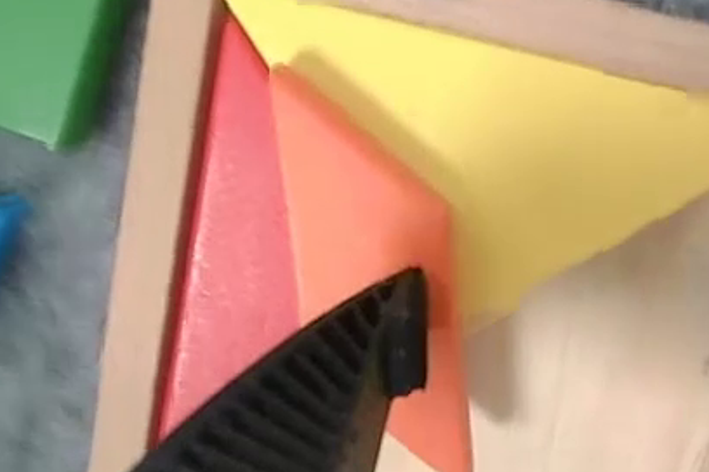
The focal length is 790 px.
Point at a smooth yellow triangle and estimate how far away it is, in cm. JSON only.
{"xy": [555, 155], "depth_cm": 12.6}
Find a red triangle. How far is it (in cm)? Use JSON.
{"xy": [238, 309], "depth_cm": 13.8}
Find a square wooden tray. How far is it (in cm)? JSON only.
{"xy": [605, 431], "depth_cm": 14.5}
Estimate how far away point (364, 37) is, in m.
0.123
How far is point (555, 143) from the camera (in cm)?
12.6
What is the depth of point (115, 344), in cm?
14.0
